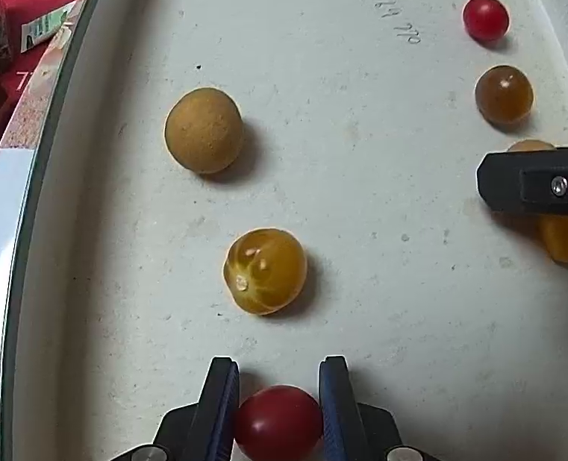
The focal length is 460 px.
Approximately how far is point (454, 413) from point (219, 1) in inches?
7.12

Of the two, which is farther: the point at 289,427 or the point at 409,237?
the point at 409,237

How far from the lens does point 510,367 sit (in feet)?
0.433

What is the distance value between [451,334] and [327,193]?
6.0cm

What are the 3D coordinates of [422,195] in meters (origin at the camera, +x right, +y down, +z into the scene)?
(0.046, -0.012, 0.150)

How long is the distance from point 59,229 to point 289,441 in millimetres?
90

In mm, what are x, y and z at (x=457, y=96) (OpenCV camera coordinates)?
(67, -52, 165)

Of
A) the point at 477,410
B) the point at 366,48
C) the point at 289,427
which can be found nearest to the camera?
the point at 289,427

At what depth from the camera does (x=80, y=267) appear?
137 millimetres

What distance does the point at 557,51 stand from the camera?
18.2 cm

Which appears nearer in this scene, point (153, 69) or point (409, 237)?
point (409, 237)

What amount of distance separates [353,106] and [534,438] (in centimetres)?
13.1

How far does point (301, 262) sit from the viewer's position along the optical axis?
0.415 feet

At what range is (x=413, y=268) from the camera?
141mm

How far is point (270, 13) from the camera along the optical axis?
6.91 inches

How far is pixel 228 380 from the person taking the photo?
0.106 m

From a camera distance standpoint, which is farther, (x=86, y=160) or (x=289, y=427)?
(x=86, y=160)

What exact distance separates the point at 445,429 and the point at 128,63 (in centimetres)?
17.2

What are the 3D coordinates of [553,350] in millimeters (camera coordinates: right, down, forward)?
(92, 40, 134)

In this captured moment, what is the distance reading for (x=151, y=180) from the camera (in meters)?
0.149

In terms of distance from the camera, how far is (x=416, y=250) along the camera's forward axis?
143 millimetres

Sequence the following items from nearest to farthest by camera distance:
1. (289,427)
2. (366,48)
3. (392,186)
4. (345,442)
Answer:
1. (345,442)
2. (289,427)
3. (392,186)
4. (366,48)

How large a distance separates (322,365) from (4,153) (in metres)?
0.146
